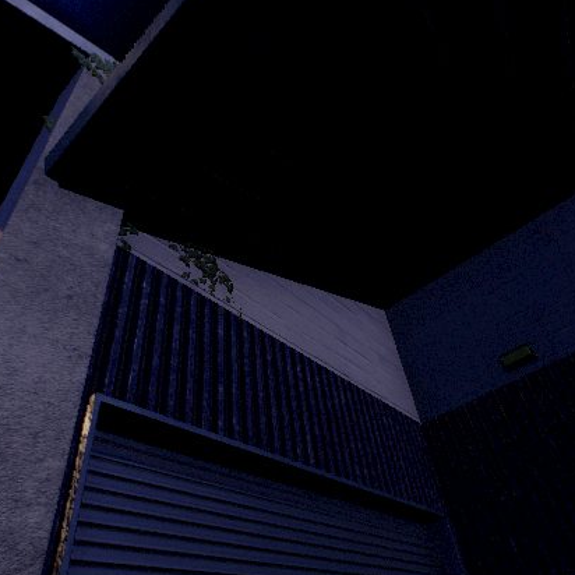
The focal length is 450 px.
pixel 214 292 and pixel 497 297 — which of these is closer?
pixel 214 292

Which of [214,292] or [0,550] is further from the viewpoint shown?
[214,292]

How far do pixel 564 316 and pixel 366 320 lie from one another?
304 centimetres

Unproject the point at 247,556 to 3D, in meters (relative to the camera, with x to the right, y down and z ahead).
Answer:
(-0.30, 2.10, 3.33)

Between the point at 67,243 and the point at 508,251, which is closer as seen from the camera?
the point at 67,243

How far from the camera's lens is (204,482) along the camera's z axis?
3.44 m

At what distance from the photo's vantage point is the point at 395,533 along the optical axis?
5018 mm

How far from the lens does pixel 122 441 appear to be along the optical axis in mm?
3246

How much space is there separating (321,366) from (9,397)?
3.71 meters

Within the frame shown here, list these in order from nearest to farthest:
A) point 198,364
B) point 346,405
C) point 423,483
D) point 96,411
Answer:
point 96,411
point 198,364
point 346,405
point 423,483

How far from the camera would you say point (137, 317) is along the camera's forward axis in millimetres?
3664

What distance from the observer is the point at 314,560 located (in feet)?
12.5

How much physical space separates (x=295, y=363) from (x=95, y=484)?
2.65 metres

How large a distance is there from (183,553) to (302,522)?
137 cm

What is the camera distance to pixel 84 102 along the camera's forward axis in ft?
14.7

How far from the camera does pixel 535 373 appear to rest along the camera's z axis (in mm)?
6176

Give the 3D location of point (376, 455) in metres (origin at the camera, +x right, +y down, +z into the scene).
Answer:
(1.12, 2.11, 5.32)

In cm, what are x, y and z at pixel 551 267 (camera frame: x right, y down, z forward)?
(419, -29, 682)

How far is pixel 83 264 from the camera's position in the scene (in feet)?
10.8

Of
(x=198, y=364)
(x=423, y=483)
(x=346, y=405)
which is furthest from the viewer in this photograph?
(x=423, y=483)

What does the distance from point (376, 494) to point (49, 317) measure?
3.73 m

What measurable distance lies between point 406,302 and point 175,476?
6217 mm

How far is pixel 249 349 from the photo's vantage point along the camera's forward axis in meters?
4.57
